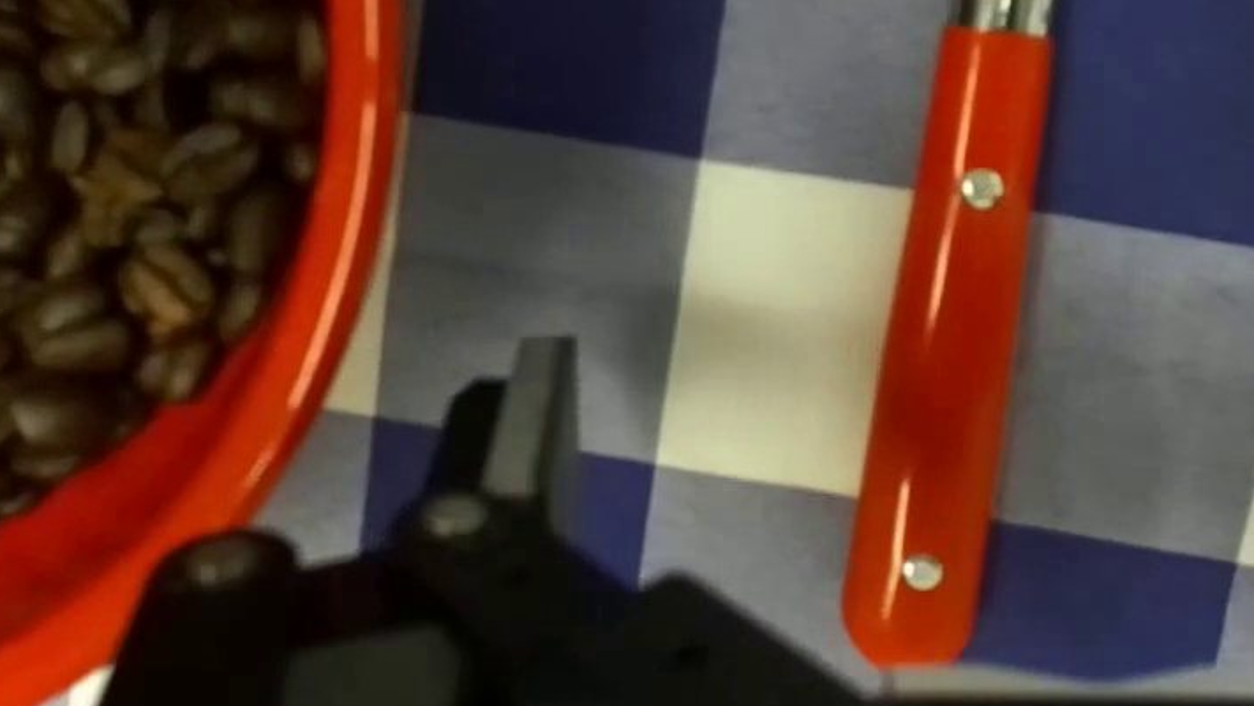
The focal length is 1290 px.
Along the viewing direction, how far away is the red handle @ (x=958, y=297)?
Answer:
16.3 centimeters
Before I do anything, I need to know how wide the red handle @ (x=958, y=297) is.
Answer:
1.6 centimeters
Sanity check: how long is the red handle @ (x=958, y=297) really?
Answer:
8.3 centimeters
